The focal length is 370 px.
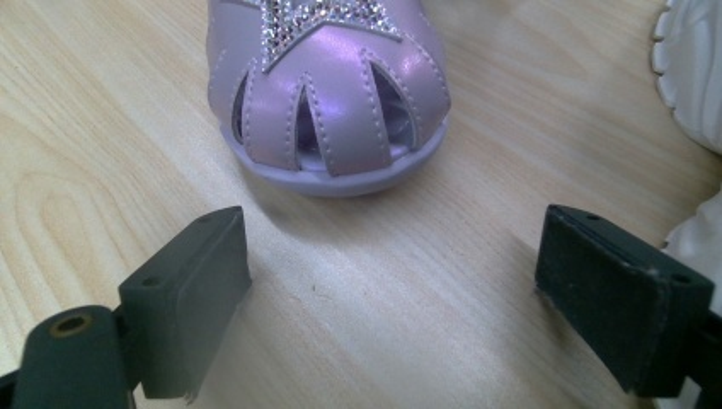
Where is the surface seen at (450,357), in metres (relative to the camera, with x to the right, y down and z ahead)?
(0.023, 0.039, 0.093)

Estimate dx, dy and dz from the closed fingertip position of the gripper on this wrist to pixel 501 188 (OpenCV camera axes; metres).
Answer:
(0.036, -0.012, 0.004)

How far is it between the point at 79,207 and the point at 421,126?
108 mm

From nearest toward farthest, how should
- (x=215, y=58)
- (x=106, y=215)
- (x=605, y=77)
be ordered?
(x=215, y=58) < (x=106, y=215) < (x=605, y=77)

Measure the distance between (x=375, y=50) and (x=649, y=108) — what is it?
0.11m

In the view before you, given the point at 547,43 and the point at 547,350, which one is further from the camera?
the point at 547,43

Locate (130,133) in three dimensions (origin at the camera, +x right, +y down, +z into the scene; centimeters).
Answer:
(-8.1, -2.5, 12.9)

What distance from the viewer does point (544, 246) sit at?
0.08 metres

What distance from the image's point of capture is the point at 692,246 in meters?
0.10

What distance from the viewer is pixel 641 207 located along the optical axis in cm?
11.3

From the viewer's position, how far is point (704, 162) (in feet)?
0.40

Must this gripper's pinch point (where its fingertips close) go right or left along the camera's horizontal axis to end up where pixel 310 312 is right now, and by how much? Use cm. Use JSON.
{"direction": "left", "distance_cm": 2.2}

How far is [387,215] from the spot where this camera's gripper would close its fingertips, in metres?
0.003

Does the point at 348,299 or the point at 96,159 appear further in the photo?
the point at 96,159

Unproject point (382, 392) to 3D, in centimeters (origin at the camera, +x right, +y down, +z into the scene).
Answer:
(0.5, 4.6, 9.0)

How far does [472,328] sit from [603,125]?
87 millimetres

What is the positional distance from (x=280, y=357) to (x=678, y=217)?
0.12 m

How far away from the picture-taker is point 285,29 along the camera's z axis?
0.287 ft

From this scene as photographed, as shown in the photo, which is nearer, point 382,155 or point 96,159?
point 382,155

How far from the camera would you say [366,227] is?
11.1 cm

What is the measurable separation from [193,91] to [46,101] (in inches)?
2.14

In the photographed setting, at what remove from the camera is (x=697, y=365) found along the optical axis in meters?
0.06

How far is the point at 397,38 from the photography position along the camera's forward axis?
88 mm

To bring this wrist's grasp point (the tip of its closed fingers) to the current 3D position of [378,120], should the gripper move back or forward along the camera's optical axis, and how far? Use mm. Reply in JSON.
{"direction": "back", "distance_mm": 24}

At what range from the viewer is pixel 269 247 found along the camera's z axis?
0.11 meters

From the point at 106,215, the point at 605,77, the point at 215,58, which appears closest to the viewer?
the point at 215,58
